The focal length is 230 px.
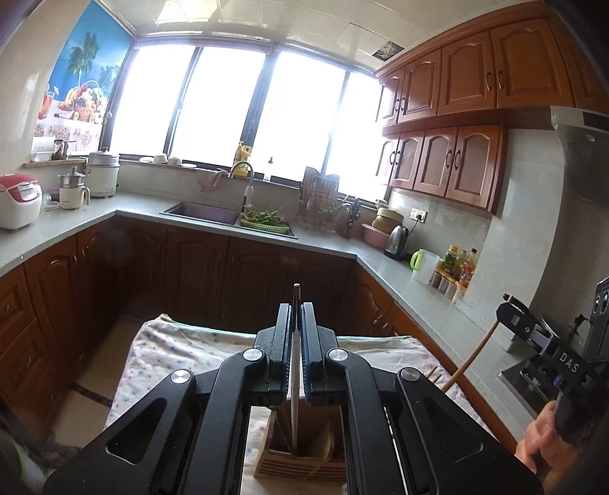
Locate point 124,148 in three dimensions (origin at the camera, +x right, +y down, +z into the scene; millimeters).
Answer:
(-1493, -895, 1539)

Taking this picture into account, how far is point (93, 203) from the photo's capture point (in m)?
1.01

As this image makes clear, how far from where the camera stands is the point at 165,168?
1.51m

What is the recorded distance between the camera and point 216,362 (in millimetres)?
426

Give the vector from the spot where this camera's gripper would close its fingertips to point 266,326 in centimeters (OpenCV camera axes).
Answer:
(-16.7, 43.9, 127.5)

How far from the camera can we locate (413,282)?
3.569 feet

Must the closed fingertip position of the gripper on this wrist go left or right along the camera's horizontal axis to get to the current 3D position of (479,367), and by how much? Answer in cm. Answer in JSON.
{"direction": "right", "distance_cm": 55.1}

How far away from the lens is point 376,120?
62.29 inches

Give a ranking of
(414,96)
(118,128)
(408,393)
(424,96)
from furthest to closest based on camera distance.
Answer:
(118,128), (414,96), (424,96), (408,393)

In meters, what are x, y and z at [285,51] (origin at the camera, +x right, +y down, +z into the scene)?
(-0.066, -1.683, 1.468)

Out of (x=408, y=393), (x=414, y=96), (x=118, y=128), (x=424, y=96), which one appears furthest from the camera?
(x=118, y=128)

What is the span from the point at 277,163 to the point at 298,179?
0.21 meters

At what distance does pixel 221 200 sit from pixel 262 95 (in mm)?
936

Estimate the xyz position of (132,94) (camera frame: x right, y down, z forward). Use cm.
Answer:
(-143.1, -138.5, 137.7)

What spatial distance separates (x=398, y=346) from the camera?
60.8 cm

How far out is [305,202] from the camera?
1.58m

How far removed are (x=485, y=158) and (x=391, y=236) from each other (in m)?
0.82

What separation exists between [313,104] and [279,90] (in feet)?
1.02

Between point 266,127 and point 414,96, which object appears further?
point 266,127

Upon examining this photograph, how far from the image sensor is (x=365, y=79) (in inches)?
64.95

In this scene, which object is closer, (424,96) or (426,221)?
(424,96)

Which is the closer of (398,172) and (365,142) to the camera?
(398,172)

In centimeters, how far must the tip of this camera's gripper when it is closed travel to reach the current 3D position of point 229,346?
42.3

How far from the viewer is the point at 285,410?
0.23 meters

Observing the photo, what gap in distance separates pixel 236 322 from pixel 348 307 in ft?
2.22

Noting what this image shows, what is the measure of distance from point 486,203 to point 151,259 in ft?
5.56

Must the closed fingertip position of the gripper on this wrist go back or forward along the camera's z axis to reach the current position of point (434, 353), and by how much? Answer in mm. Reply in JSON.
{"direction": "forward", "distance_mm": 483}
